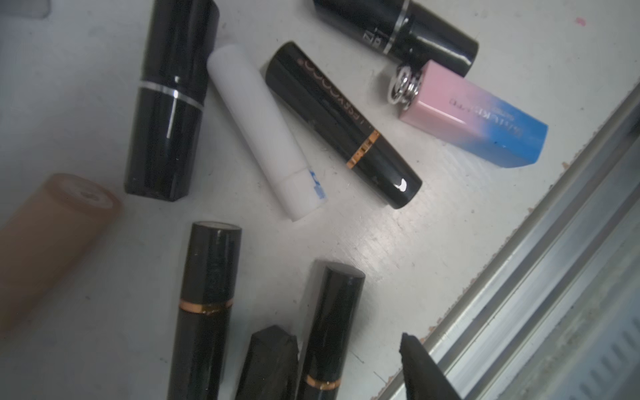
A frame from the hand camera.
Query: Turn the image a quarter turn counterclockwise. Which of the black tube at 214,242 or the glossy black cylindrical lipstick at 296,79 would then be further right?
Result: the black tube
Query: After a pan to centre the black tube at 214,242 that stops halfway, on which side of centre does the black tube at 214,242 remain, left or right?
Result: left
